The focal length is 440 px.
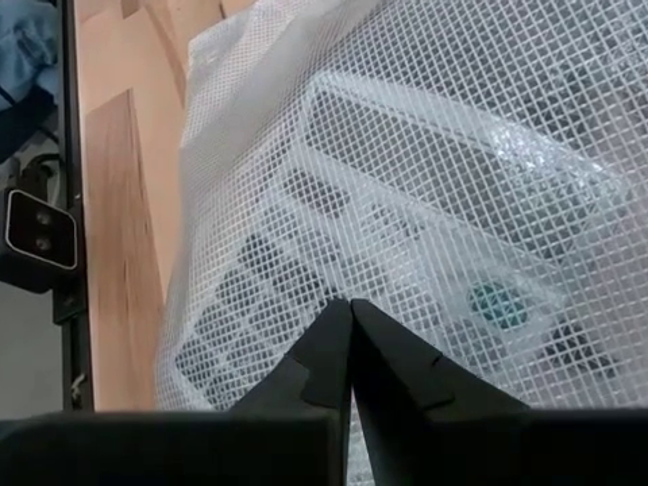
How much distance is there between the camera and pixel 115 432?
0.110ft

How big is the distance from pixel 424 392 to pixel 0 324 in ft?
6.628

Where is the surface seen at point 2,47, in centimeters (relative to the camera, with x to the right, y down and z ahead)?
(-77.4, -46.9, 102.3)

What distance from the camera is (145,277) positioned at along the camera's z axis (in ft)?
0.816

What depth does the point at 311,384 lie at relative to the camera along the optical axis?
64 mm

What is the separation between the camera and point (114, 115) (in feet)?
1.057

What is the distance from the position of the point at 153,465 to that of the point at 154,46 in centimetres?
37.1

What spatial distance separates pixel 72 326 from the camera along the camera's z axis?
0.835 feet

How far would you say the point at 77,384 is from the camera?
0.235 metres

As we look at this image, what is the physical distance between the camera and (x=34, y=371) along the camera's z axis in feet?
4.833

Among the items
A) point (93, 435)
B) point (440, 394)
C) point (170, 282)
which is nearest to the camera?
point (93, 435)

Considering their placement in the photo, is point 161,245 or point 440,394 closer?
point 440,394

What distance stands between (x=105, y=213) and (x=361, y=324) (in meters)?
0.248

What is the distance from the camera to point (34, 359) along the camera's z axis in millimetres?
1496

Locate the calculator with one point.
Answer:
(423, 257)

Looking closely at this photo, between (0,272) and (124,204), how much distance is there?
0.259ft

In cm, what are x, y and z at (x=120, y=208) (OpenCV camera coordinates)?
(-13.1, -2.2, 27.9)

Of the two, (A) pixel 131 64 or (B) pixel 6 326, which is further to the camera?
(B) pixel 6 326
